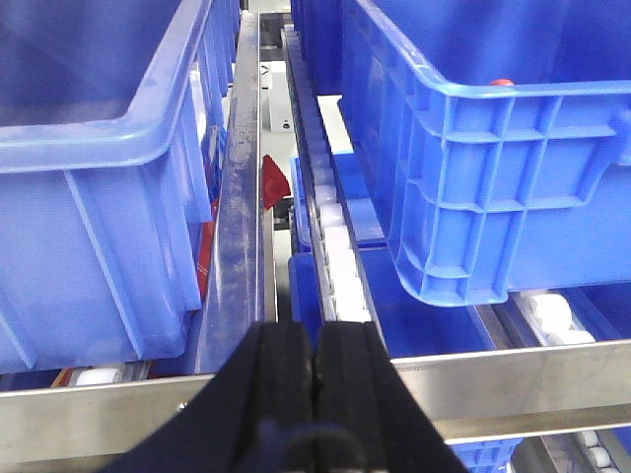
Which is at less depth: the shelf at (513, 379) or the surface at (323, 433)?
the surface at (323, 433)
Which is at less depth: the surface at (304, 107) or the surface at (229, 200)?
the surface at (229, 200)
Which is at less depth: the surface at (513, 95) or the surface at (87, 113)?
the surface at (513, 95)
